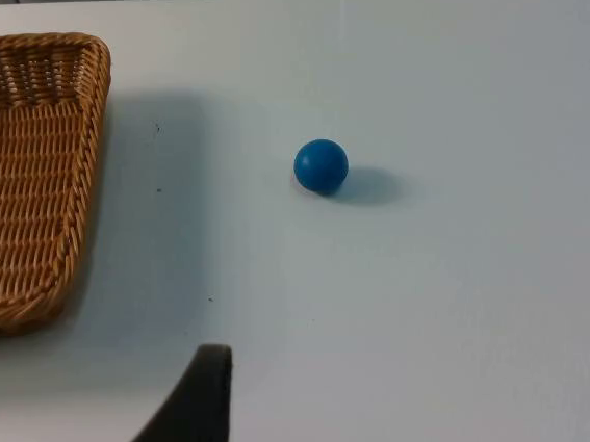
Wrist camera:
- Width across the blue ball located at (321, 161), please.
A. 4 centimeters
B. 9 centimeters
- A. 4 centimeters
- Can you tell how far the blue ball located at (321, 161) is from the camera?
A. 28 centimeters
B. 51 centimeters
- B. 51 centimeters
